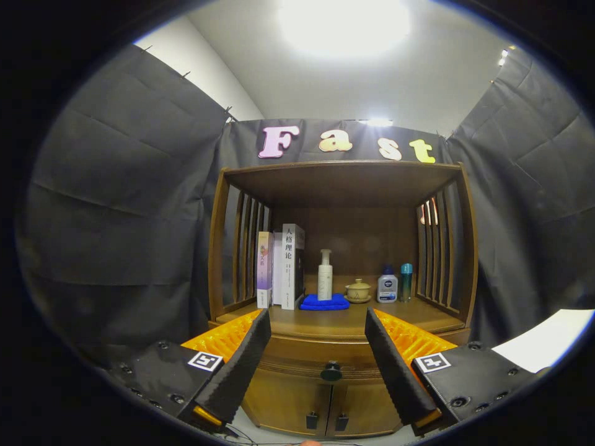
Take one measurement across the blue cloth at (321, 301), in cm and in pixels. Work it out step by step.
Physical span ≈ 12.3 cm
Opposite edges: (301, 302), (347, 301)
Apparent span = √((347 - 301)² + (302 - 301)²) = 46 px
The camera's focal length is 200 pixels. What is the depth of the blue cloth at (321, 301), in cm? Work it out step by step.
Distance from the camera = focal length · physical span / apparent span = 200 · 12.3 / 46 = 53.5 cm
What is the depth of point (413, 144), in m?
1.356
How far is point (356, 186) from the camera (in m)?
0.509
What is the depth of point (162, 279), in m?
0.681
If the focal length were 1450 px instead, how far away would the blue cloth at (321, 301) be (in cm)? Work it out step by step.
Distance from the camera = focal length · physical span / apparent span = 1450 · 12.3 / 46 = 387.7 cm
